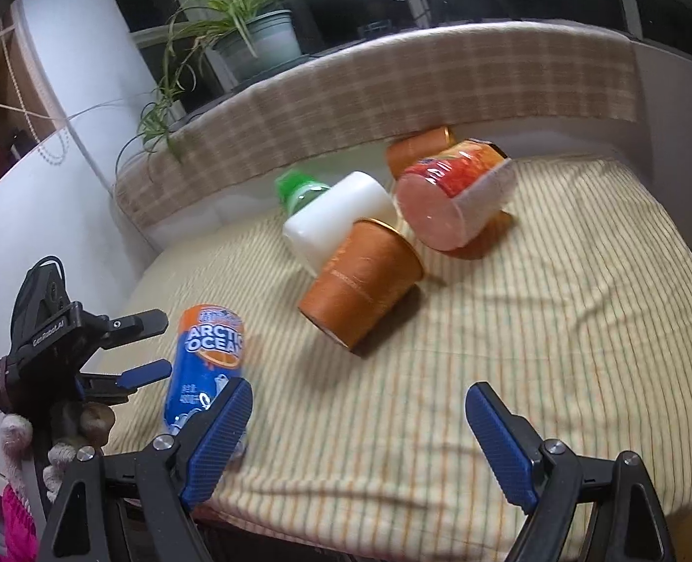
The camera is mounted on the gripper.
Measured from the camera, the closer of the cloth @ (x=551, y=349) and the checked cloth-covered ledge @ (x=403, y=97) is the cloth.
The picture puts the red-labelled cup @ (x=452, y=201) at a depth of 22.1 cm.
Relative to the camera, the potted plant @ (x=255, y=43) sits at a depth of 36.6 cm.
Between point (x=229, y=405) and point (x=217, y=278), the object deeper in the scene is point (x=217, y=278).
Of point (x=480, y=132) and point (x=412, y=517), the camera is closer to point (x=412, y=517).
